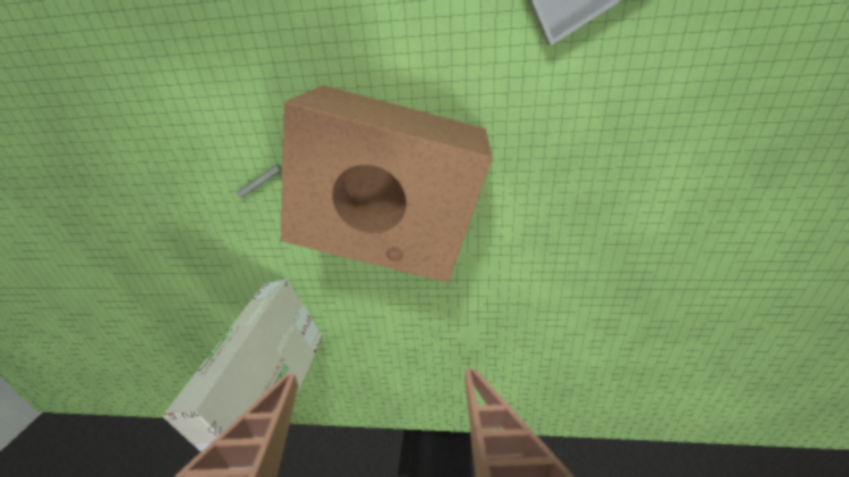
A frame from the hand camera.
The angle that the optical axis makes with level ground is 59°.
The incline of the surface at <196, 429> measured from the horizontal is 0°.
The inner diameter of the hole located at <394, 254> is 0.010 m.
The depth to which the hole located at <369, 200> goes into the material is 0.025 m.
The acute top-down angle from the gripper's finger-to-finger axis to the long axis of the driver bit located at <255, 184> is 31°.
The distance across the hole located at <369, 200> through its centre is 0.041 m.
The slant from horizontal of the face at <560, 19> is 0°.
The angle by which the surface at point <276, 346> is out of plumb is 0°.
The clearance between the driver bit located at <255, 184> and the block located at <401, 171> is 0.023 m.
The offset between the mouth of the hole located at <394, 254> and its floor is 0.003 m.
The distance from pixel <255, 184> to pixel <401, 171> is 0.130 m.
